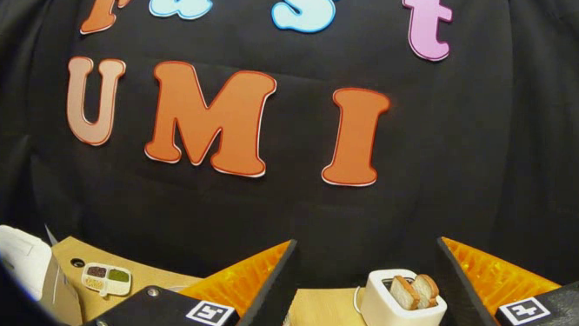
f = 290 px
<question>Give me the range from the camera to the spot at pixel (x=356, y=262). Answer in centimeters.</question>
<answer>83.9 cm</answer>
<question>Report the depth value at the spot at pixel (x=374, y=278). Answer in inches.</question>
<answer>22.2 in</answer>
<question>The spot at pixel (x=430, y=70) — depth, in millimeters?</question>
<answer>734 mm</answer>
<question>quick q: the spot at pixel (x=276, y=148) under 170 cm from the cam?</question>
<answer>yes</answer>
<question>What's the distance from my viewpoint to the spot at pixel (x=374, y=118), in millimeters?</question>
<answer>753 mm</answer>
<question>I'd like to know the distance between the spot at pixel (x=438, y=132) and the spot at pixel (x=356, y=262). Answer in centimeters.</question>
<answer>54.9 cm</answer>
